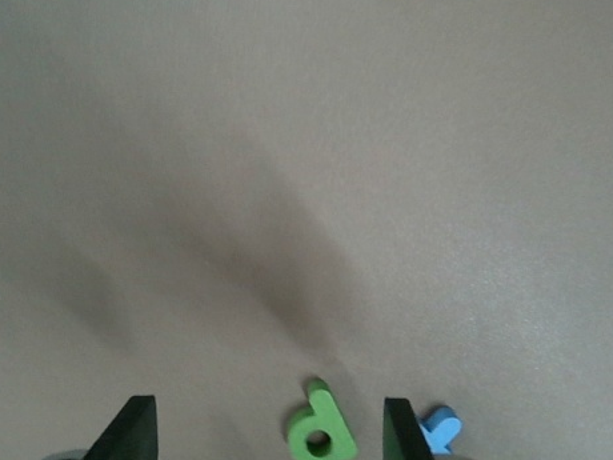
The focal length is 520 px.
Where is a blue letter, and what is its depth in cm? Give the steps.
Location: (441, 428)
Opposite edges: (429, 416), (451, 441)
Span in pixels = sqrt((451 - 429)^2 + (441 - 416)^2) = 33 px
Real span ≈ 1.2 cm
Distance = focal length * real span / span in pixels = 520 * 1.2 / 33 = 18.9 cm
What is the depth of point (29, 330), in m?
0.193
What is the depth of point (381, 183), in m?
0.186
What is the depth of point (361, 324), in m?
0.197
